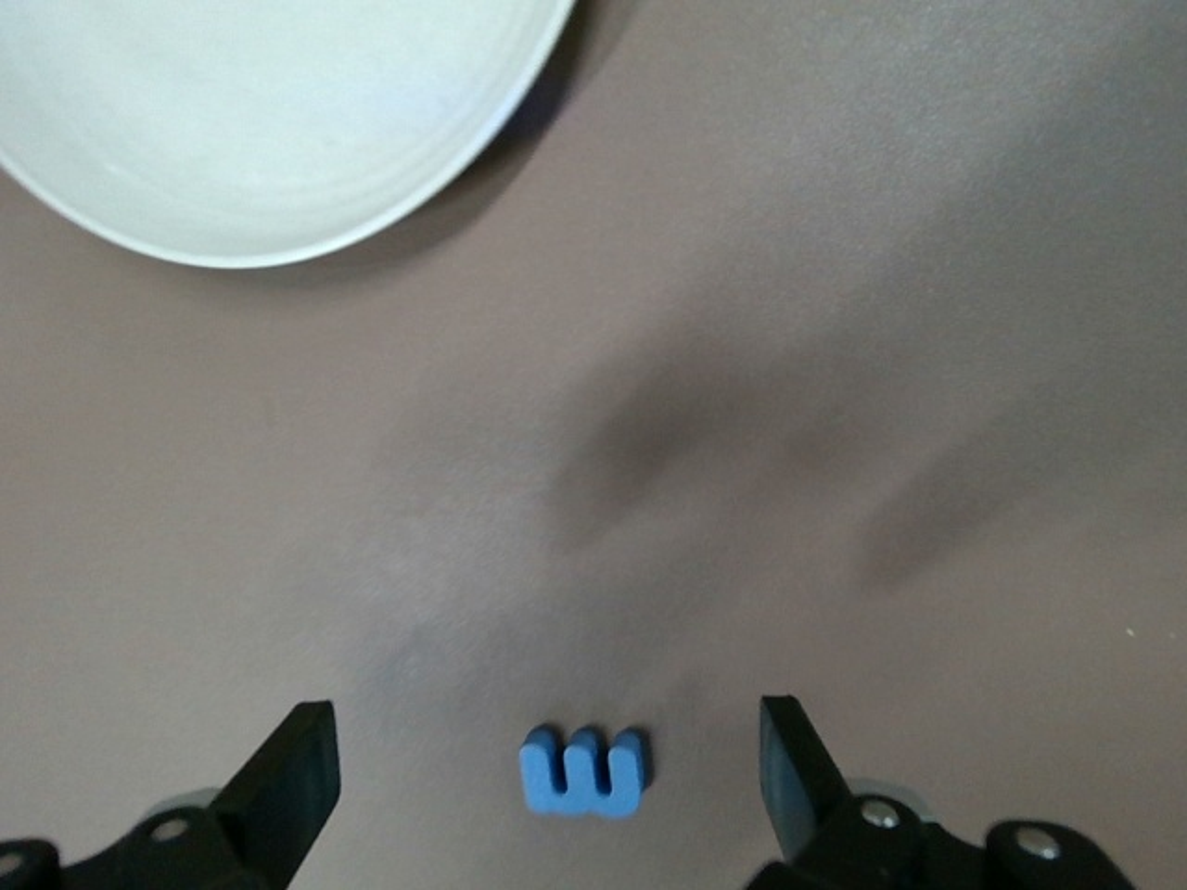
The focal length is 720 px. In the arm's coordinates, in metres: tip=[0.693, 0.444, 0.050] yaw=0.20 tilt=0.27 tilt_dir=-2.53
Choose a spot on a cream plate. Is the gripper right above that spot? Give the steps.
Cream plate: pixel (232, 134)
Spot straight below the gripper: (600, 616)
Gap right in the image ≈ -0.100 m
Gap up in the image ≈ 0.136 m
Image right, in the arm's axes = (cos(yaw), sin(yaw)) = (cos(0.20), sin(0.20)) = (0.980, 0.199)
Image up, in the arm's axes = (-sin(yaw), cos(yaw)) = (-0.199, 0.980)
Move = gap right · image right + gap up · image up = -0.100 · (0.980, 0.199) + 0.136 · (-0.199, 0.980) = (-0.125, 0.113) m
Goal = tip + move = (0.693, 0.444) + (-0.125, 0.113) = (0.568, 0.557) m
Distance to move = √((-0.125)² + 0.113²) = 0.169 m
Lined up (within 0.02 m)? 0.169 ≥ 0.02, so no
